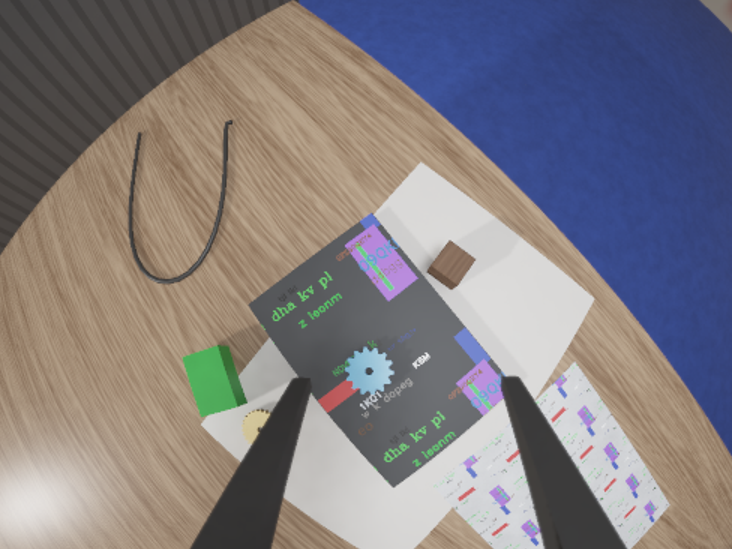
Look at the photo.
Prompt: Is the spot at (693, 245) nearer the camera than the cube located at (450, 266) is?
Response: no

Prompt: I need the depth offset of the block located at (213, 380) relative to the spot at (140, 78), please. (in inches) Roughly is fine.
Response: roughly -3 inches

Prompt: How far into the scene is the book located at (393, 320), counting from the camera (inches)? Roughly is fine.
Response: roughly 14 inches

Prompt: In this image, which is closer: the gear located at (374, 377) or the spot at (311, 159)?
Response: the gear located at (374, 377)

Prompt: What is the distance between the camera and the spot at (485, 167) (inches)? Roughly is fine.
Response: roughly 16 inches

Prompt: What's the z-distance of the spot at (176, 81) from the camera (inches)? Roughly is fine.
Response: roughly 18 inches

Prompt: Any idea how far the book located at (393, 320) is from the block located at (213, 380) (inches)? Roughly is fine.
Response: roughly 8 inches

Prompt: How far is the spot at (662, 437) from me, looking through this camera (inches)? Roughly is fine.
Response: roughly 13 inches

